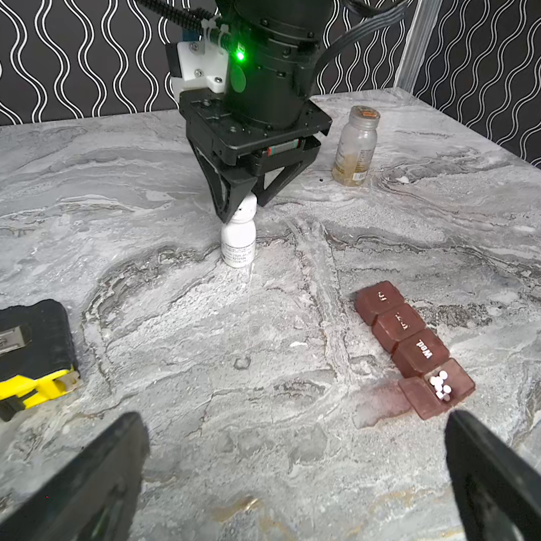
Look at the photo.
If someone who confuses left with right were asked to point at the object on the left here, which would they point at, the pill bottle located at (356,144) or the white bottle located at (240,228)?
The pill bottle.
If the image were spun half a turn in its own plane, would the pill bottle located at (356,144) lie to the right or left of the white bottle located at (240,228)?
Left.
